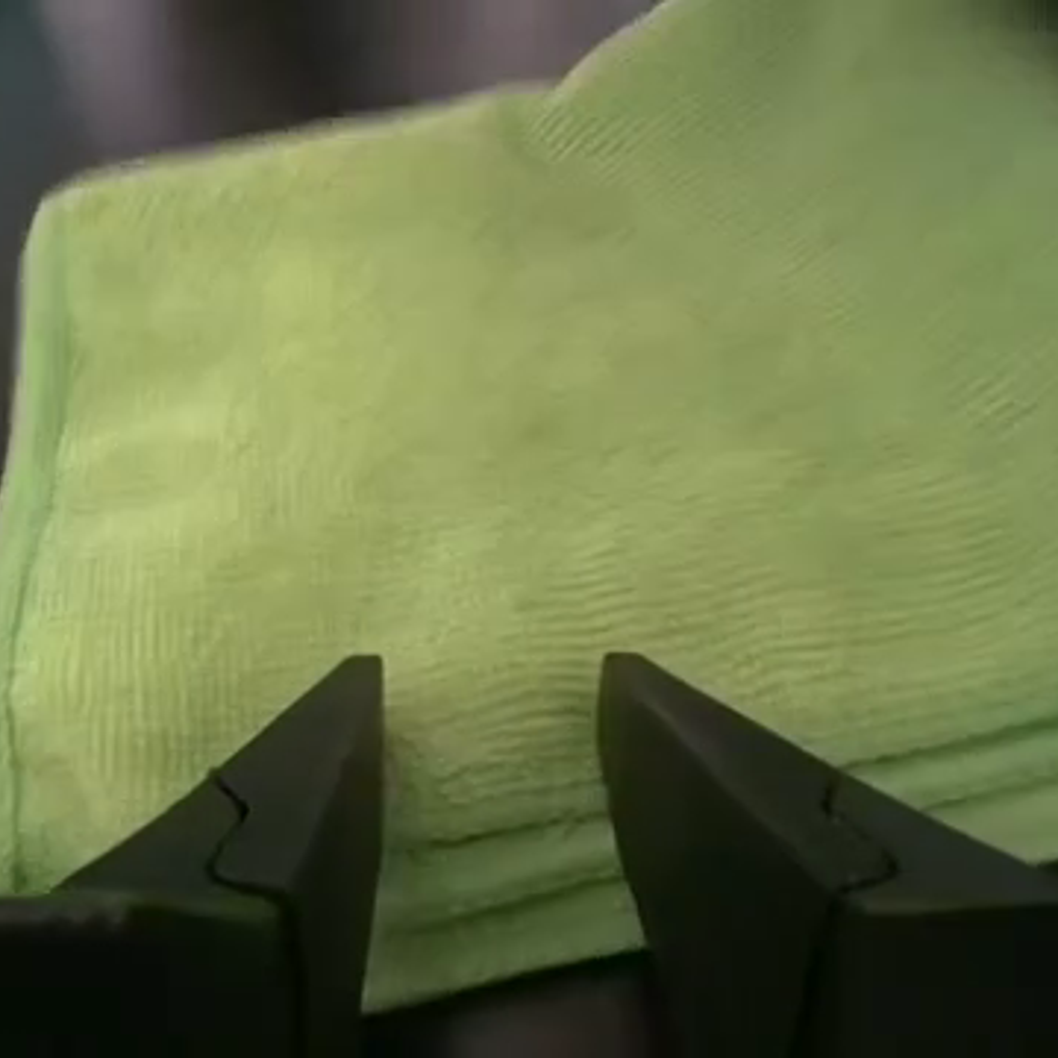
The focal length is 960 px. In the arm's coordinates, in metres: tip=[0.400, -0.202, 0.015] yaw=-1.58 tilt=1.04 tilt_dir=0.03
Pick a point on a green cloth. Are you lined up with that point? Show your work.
Green cloth: at (771, 362)
Spot straight below the gripper: (498, 743)
Offset right in the image: about 0.047 m
Offset up in the image: about 0.062 m
Image right, in the arm's axes = (cos(yaw), sin(yaw)) = (cos(-1.58), sin(-1.58)) = (-0.009, -1.000)
Image up, in the arm's axes = (-sin(yaw), cos(yaw)) = (1.000, -0.009)
Move = offset right * image right + offset up * image up = 0.047 * (-0.009, -1.000) + 0.062 * (1.000, -0.009) = (0.062, -0.048) m
New position = tip + move = (0.400, -0.202) + (0.062, -0.048) = (0.462, -0.250) m
Length of the move = sqrt(0.062^2 + (-0.048)^2) = 0.078 m
Lined up (within 0.02 m)? 0.078 >= 0.02, so no
